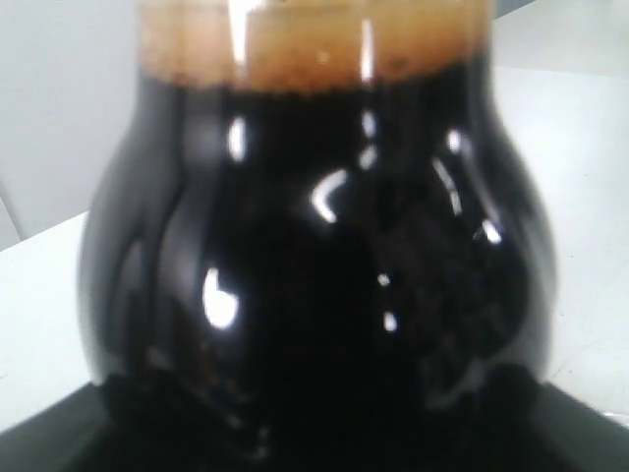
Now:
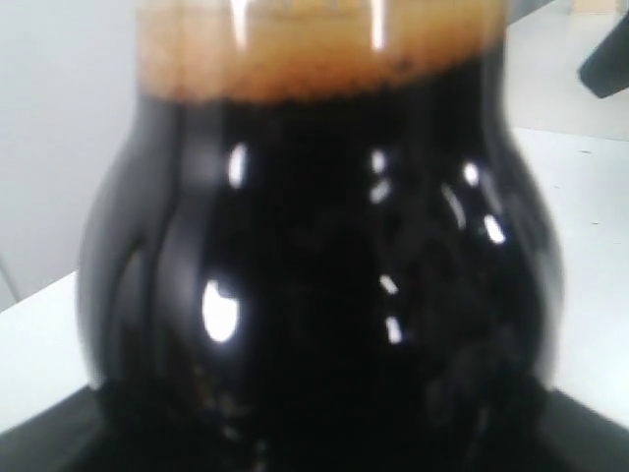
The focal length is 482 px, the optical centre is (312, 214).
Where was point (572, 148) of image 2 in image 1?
out of view
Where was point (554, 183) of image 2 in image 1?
out of view
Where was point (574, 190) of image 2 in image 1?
out of view
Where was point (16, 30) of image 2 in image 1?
out of view
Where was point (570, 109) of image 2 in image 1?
out of view
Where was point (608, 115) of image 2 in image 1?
out of view
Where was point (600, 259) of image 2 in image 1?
out of view
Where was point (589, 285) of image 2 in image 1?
out of view
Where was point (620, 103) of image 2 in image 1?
out of view
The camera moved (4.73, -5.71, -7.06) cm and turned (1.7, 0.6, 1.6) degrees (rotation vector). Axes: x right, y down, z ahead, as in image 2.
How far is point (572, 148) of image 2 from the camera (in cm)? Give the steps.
In image 1: out of view, so can't triangulate
Depth ≈ 63.1 cm
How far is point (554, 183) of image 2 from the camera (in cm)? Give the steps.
In image 1: out of view, so can't triangulate
Depth ≈ 55.9 cm
